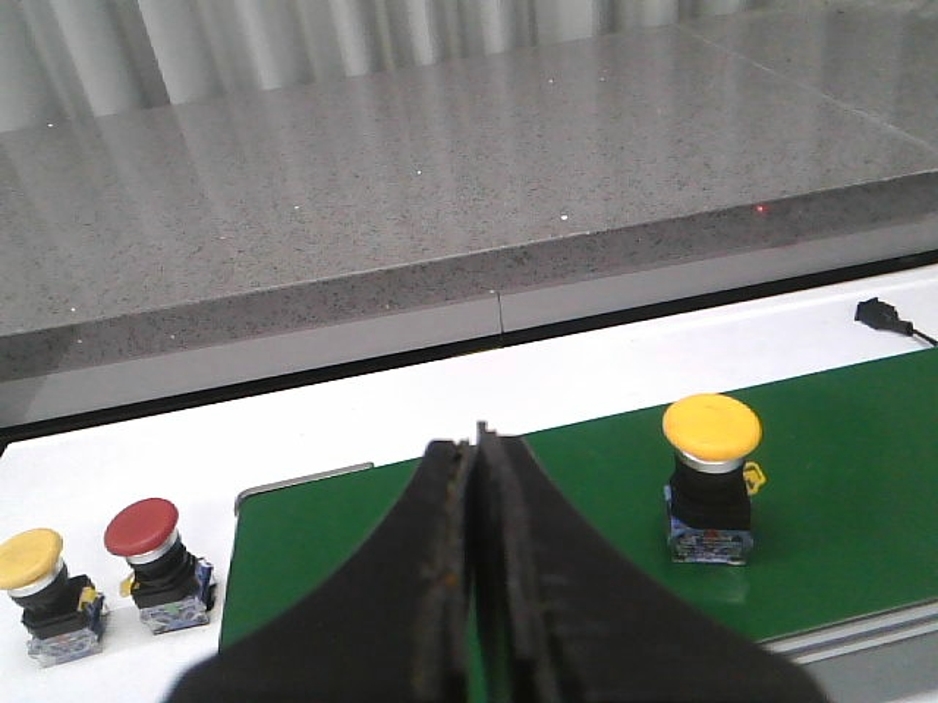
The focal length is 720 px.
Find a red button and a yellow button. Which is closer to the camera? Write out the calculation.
Red button: at (144, 523), depth ≈ 39.0 cm
Yellow button: at (714, 428), depth ≈ 29.9 cm
Comparison: 29.9 < 39.0
Answer: yellow button
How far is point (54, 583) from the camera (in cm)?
38.8
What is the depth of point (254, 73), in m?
1.029
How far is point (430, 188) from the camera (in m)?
0.672
